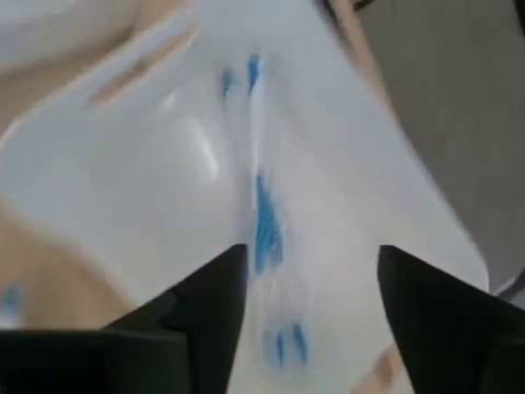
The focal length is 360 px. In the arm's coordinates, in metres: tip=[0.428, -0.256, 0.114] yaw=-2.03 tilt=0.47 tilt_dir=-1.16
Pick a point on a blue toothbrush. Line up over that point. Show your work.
Blue toothbrush: at (261, 223)
Where the gripper would land: (240, 228)
Error right in the image ≈ 0.013 m
Error up in the image ≈ 0.003 m
Image right, in the arm's axes = (cos(yaw), sin(yaw)) = (cos(-2.03), sin(-2.03)) = (-0.443, -0.896)
Image up, in the arm's axes = (-sin(yaw), cos(yaw)) = (0.896, -0.443)
Move = error right × image right + error up × image up = 0.013 × (-0.443, -0.896) + 0.003 × (0.896, -0.443) = (-0.003, -0.013) m
New position = tip + move = (0.428, -0.256) + (-0.003, -0.013) = (0.425, -0.269) m
Length of the move = √((-0.003)² + (-0.013)²) = 0.013 m
Lined up before the move (within 0.02 m)? 0.013 < 0.02, so yes
